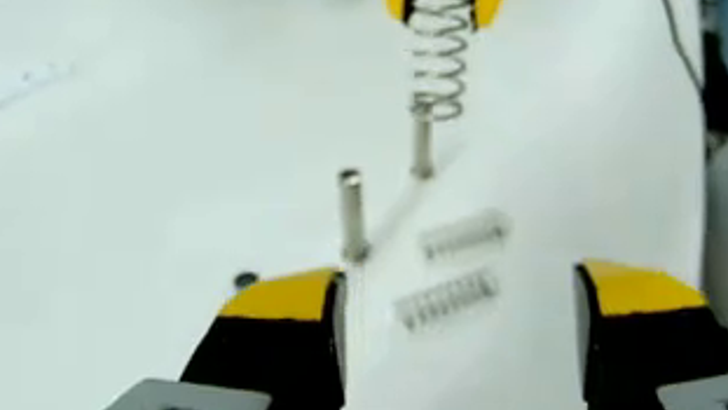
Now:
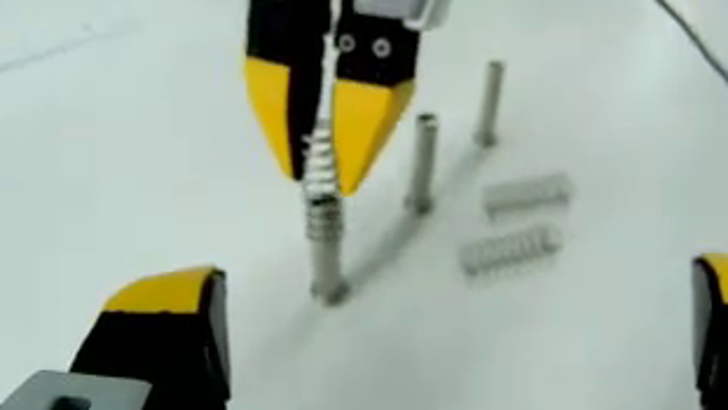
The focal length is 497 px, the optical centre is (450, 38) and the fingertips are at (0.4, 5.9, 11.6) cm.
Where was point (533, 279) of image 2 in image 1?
[473, 327]
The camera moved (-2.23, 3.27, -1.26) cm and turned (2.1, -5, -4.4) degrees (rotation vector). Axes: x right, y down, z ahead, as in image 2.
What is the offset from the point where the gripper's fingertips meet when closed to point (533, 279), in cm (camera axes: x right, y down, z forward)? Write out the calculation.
Same point in image 1: (473, 327)
Lens distortion: too large to triangulate
Depth by eye ≈ 22.3 cm
Right of the camera ≈ 4.1 cm
Down from the camera ≈ 11.9 cm
Offset = (right, down, depth) - fingertips = (4.1, 11.9, 22.3) - (0.4, 5.9, 11.6) = (3.7, 6.0, 10.7) cm
Between the fingers? no
